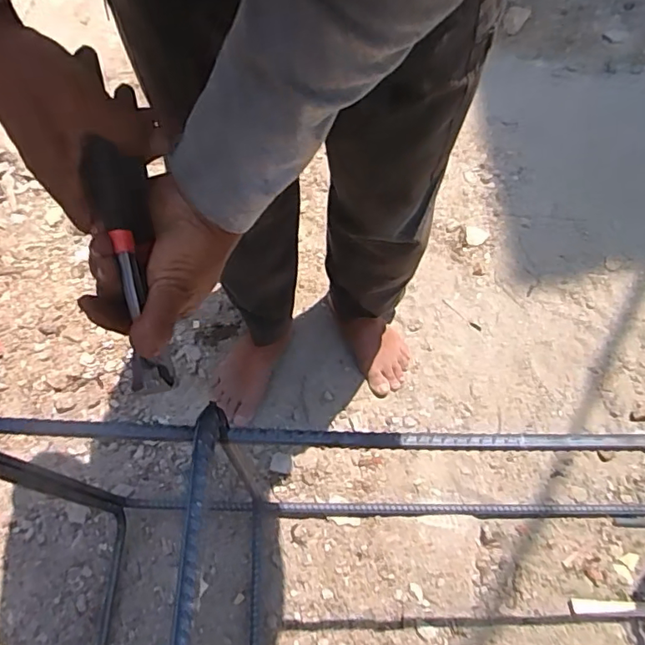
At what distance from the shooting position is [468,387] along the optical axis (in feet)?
2.954

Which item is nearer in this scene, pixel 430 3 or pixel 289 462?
pixel 430 3

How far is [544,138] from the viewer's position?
1.148 m

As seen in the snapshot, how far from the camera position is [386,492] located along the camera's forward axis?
821mm

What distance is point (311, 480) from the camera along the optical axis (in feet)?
2.755

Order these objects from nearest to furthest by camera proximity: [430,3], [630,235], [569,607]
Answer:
[430,3]
[569,607]
[630,235]

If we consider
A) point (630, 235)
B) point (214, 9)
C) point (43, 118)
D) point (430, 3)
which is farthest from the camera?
point (630, 235)

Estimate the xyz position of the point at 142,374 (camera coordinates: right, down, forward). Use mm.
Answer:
(-113, 33, 338)

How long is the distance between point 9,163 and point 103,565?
81.8 centimetres

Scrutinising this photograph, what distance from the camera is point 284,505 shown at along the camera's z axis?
2.685ft

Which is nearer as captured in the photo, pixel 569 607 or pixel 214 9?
pixel 214 9

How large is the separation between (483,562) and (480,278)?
1.622 ft

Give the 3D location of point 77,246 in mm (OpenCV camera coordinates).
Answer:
(-464, -143, 1029)

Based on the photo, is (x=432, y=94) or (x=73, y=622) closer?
(x=432, y=94)

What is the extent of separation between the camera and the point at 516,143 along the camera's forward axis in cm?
113.4

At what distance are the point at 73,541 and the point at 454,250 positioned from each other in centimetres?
80.9

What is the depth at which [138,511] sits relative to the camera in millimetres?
823

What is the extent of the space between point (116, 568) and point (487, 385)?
2.107ft

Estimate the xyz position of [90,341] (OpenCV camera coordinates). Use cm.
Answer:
(-40.3, 3.4, 94.3)

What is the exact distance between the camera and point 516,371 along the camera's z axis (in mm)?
911

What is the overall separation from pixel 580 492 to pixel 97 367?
0.804 metres

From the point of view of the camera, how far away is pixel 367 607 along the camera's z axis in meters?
0.738

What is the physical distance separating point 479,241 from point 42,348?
811mm
